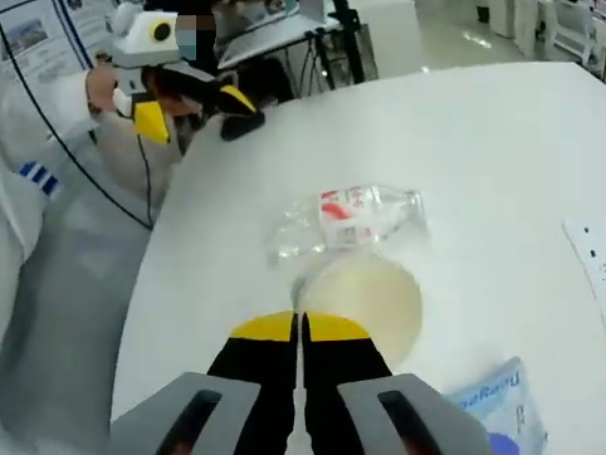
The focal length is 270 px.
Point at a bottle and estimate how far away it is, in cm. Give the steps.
Pixel: (342, 219)
Edges: (338, 190), (349, 247)
Size in the image = √((349 − 338)² + (247 − 190)²) = 58 px
True size ≈ 5.7 cm
Depth = focal length × true size / size in the image = 270 × 5.7 / 58 = 26.5 cm
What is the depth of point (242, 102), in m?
0.279
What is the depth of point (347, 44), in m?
0.634
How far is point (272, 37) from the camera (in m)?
0.536
